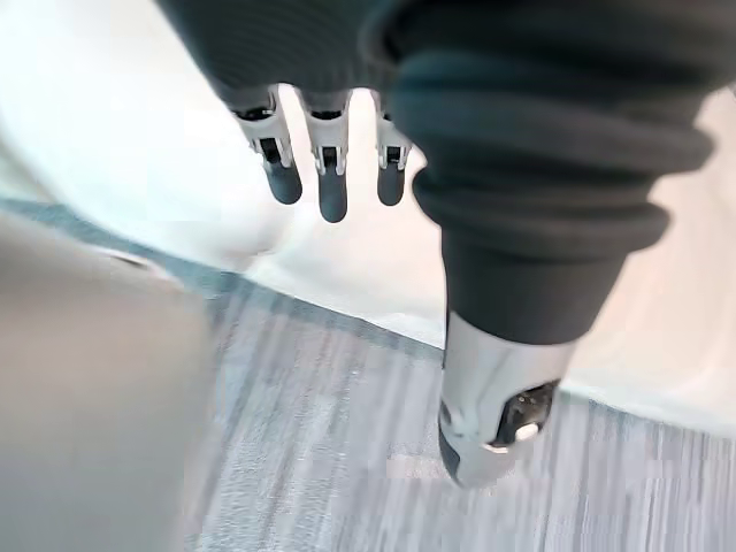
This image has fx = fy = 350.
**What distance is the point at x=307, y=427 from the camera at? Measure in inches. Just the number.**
21.6

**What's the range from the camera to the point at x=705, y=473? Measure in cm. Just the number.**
110.0

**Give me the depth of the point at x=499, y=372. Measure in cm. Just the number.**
6.7

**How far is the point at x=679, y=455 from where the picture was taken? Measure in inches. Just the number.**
41.6

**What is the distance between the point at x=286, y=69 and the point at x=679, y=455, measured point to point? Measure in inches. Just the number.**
57.9

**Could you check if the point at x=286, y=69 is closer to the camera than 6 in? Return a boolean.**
true

